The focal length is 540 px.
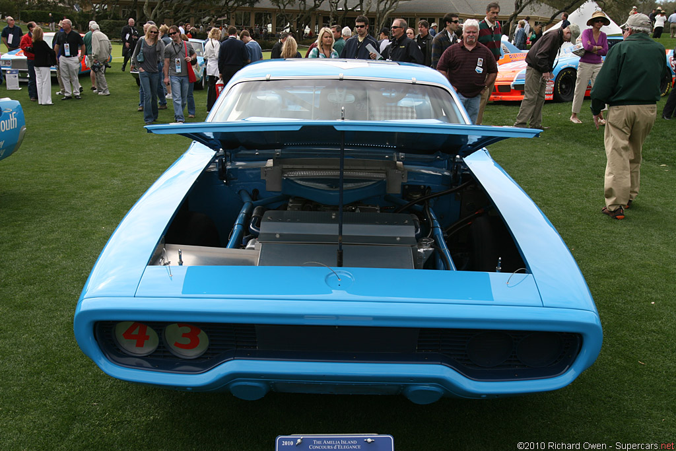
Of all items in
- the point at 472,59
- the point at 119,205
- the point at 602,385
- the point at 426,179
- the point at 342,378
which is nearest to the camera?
the point at 342,378

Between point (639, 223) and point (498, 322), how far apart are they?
3785mm

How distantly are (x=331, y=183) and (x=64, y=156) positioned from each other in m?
5.37

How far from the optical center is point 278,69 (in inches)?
133

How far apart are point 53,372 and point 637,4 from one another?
47529 mm

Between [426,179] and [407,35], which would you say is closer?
[426,179]

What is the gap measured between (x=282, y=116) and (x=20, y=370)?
1.84 metres

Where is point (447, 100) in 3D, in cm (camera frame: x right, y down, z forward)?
(66, -75, 328)

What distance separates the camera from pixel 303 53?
104 feet

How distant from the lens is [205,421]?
229 cm

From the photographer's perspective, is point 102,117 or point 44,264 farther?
point 102,117

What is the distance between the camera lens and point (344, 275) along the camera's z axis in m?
1.95

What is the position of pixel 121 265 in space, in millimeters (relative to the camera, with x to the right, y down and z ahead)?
(-806, 147, 2016)

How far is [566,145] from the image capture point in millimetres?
7891

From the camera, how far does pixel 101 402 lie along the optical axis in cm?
239

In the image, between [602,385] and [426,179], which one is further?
[426,179]

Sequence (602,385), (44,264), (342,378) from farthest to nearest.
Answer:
(44,264) > (602,385) > (342,378)

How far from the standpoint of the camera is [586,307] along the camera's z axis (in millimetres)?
1855

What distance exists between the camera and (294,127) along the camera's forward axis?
198 cm

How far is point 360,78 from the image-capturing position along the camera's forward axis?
3203 mm

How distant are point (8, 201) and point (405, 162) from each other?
3978mm

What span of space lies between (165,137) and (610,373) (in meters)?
7.13

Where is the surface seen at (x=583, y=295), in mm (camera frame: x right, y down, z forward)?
(868, 247, 1913)
